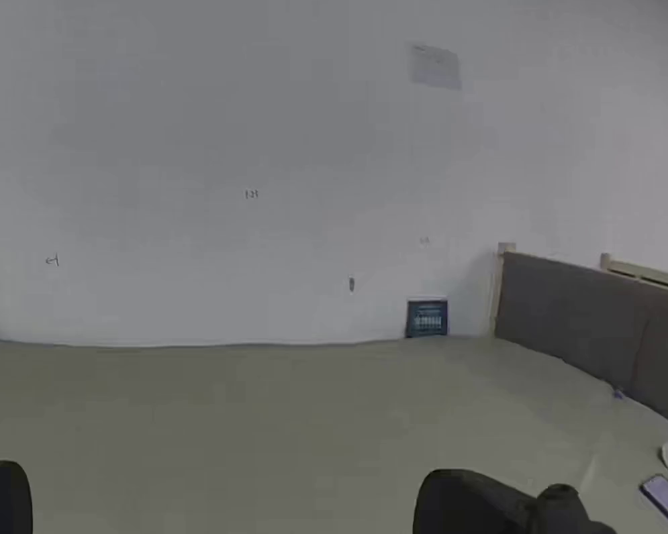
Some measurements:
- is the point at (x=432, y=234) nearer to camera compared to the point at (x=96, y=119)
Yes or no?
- No
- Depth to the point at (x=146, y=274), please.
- Roughly 106.3 cm.
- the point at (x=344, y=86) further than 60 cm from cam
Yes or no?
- Yes
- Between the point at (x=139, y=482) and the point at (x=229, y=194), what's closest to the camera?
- The point at (x=139, y=482), it seems.
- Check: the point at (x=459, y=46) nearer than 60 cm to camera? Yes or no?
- No
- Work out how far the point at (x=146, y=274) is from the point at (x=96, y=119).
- Roughly 52.5 cm.
